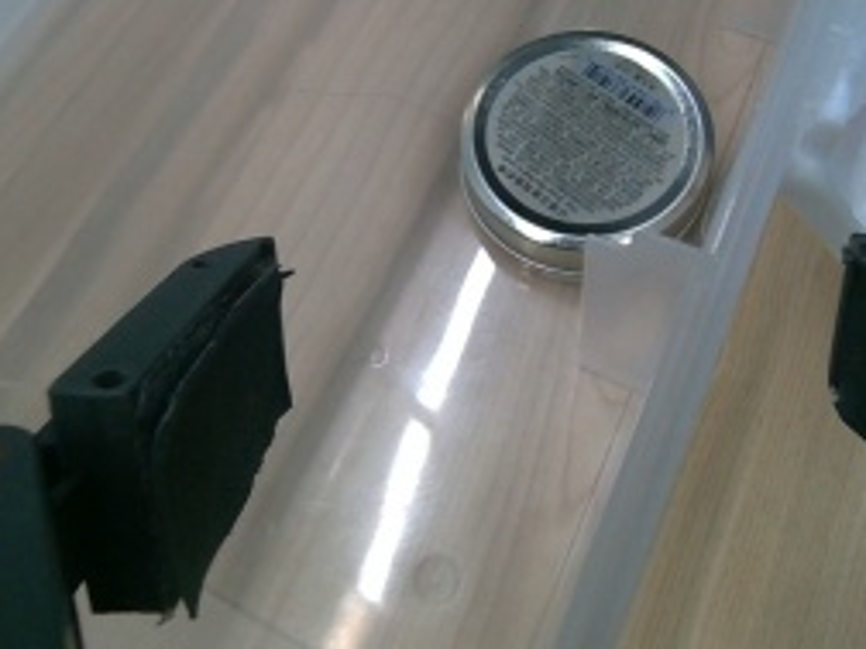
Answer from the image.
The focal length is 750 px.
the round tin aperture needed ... 6.9 cm
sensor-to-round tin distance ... 20.1 cm
